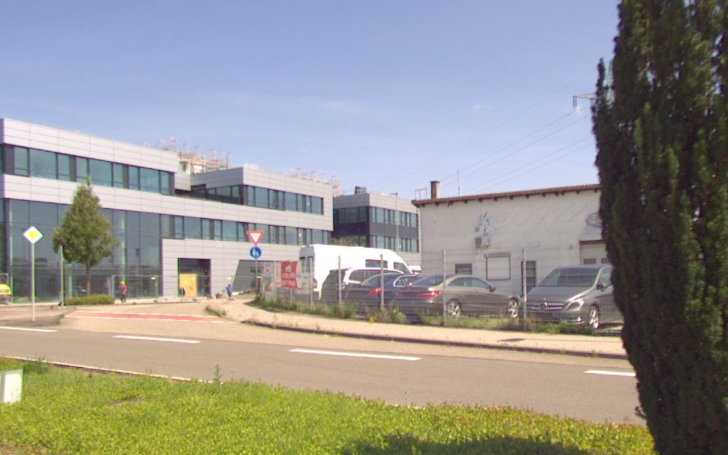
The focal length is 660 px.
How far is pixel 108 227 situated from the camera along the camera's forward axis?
135ft

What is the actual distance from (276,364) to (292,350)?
217cm

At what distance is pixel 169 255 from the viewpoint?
6865 centimetres

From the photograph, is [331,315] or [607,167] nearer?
[607,167]

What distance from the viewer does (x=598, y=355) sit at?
11115 mm

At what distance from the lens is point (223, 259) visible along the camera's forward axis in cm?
7516

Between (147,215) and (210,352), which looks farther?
(147,215)

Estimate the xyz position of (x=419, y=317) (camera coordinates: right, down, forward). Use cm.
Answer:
(150, 235, 1753)

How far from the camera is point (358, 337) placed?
15708mm

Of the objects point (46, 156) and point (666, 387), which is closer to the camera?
point (666, 387)

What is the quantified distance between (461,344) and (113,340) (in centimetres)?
889

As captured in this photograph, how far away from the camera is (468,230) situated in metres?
39.4

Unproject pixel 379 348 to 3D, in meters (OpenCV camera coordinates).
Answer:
(0.34, 2.48, 13.77)

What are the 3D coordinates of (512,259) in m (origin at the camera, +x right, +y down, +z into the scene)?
(8.58, 1.77, 37.77)

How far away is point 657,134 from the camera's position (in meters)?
3.48

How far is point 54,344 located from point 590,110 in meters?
15.4

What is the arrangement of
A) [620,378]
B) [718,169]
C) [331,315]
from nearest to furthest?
[718,169] < [620,378] < [331,315]

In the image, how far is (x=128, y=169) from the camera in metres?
65.4

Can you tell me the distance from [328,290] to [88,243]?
22.4 meters

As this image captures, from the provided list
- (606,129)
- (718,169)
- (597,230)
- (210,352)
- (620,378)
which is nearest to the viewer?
(718,169)

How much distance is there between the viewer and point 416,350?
13.3 m

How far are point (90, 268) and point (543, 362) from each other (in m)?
34.7

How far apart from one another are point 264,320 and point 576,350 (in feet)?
44.5
